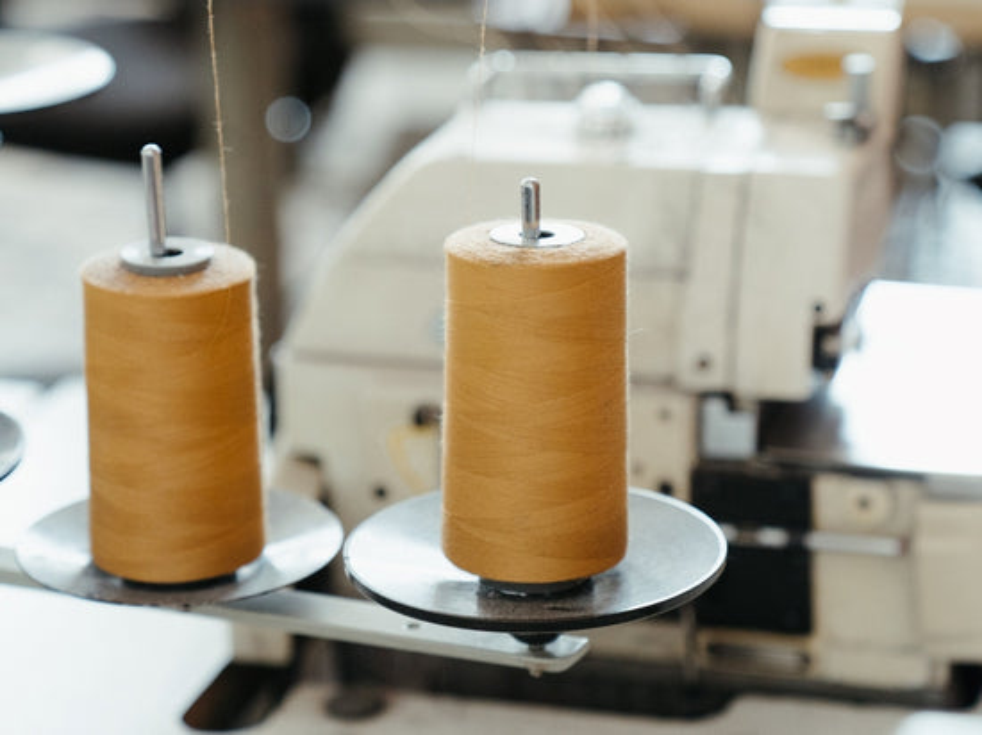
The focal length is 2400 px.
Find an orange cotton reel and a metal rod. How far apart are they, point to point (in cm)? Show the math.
Orange cotton reel: at (536, 405), depth ≈ 78.9 cm
Metal rod: at (154, 198), depth ≈ 82.1 cm
Difference in the image plane ≈ 14.8 cm
Depth difference = 82.1 − 78.9 = 3.2 cm
Straight-line distance = √(difference in the image plane² + depth difference²) = √(14.8² + 3.2²) = 15.1 cm
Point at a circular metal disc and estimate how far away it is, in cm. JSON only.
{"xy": [595, 603], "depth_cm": 81.4}
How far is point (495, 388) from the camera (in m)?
0.790
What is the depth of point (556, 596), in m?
0.820
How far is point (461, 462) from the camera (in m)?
0.811
